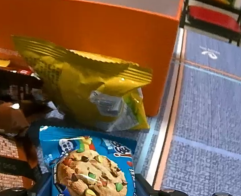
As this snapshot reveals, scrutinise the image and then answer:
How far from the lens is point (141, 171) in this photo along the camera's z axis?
0.630 feet

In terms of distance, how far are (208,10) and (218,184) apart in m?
1.197

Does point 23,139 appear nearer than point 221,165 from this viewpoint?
Yes

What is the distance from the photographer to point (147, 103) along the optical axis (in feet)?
0.777

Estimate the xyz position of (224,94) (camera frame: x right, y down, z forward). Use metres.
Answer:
(0.137, -0.006, 0.302)

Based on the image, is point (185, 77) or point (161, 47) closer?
point (161, 47)

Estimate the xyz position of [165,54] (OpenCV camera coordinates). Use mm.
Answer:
(38, -36, 203)

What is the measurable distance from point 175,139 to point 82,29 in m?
0.131

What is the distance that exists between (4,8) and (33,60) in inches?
4.07

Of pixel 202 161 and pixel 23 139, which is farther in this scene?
pixel 202 161

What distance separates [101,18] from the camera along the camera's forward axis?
198mm

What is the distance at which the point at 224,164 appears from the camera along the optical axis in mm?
208

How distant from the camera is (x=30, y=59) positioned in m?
0.158

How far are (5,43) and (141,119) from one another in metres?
0.162

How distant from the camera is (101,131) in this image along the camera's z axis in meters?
0.223

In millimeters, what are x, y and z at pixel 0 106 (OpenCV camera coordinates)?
(-89, 5, 168)

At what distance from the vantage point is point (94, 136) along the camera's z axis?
15.3 centimetres

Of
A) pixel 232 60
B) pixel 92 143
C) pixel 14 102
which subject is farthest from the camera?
pixel 232 60

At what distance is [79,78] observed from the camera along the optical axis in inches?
5.91

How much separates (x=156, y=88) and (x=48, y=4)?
123 millimetres

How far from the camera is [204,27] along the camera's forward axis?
3.470ft

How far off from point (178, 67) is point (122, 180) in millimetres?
244

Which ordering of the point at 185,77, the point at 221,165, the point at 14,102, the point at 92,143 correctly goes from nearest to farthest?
the point at 92,143 < the point at 14,102 < the point at 221,165 < the point at 185,77
